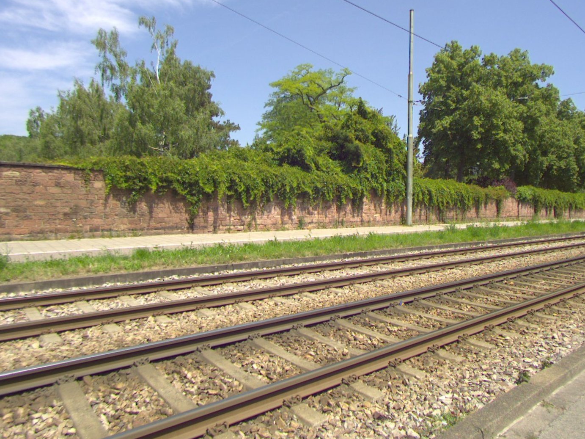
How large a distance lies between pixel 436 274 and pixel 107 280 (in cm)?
675

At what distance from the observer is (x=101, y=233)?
13074 millimetres

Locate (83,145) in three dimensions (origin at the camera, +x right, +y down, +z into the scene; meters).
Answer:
(-19.55, -6.69, 39.52)

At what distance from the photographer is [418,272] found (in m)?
9.32

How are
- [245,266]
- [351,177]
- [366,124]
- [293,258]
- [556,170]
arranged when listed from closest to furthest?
[245,266], [293,258], [351,177], [366,124], [556,170]

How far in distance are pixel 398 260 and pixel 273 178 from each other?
23.8 ft

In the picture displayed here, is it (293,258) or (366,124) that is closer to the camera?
(293,258)

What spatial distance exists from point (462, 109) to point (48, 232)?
110 ft

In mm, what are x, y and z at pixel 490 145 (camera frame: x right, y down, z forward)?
(17568, -6293, 36659)

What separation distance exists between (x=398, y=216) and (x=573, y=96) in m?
43.1

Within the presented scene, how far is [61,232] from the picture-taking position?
12.4m

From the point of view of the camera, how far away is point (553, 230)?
2122 cm

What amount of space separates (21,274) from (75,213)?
19.6 feet

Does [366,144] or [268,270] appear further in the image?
[366,144]

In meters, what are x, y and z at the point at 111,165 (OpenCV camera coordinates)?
(-5.62, -1.61, 13.06)

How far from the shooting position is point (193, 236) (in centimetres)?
1393

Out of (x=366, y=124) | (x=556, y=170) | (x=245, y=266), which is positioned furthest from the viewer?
(x=556, y=170)

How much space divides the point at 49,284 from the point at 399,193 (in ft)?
62.3

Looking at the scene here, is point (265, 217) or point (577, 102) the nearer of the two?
point (265, 217)

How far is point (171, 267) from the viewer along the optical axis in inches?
332

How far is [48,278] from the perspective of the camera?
709 centimetres

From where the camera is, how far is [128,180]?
13.4 metres

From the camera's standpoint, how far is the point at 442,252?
12891 mm
